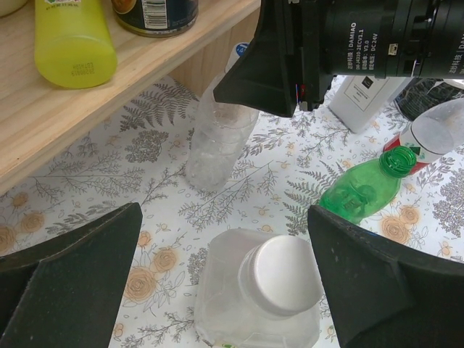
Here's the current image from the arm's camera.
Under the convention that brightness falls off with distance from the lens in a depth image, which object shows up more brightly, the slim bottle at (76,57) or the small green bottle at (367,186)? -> the slim bottle
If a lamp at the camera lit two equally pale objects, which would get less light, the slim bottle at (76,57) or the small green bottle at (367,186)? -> the small green bottle
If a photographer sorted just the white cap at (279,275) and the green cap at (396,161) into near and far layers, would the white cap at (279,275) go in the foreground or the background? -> the foreground
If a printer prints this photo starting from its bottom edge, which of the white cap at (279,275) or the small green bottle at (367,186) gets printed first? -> the white cap
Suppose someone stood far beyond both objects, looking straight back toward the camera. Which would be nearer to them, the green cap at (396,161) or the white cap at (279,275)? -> the green cap
